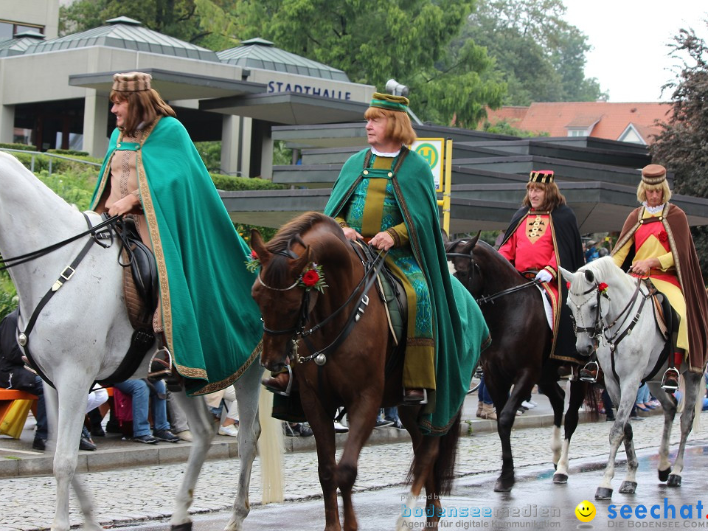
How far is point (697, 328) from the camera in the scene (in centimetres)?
1077

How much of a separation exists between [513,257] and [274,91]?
32.0 metres

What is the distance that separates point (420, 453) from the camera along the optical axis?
24.6ft

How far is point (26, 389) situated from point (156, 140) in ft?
12.1

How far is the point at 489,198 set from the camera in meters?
22.9

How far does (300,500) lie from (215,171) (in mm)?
34180

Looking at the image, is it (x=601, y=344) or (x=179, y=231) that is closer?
(x=179, y=231)

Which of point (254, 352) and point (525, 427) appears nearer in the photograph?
point (254, 352)

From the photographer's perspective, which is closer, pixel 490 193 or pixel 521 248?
pixel 521 248

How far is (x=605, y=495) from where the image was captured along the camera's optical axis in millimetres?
9302

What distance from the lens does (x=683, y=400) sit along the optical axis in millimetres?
11278

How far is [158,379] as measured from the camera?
6.99 metres

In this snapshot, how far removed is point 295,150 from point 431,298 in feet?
116

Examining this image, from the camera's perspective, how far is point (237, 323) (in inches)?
300

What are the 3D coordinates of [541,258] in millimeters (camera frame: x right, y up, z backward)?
(2008, 75, -11129)

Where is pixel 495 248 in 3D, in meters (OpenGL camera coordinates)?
(1.53, 0.18, -11.28)

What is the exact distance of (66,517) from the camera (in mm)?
6451

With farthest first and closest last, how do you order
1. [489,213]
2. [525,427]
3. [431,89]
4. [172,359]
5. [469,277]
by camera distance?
[431,89], [489,213], [525,427], [469,277], [172,359]

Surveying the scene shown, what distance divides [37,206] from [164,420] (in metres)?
5.31

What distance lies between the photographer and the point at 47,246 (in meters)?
6.75

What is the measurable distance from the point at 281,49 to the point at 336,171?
88.9 ft

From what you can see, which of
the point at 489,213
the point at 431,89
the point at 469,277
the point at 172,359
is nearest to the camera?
the point at 172,359

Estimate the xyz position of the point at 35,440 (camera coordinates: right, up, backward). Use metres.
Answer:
(-3.24, -1.78, -10.54)
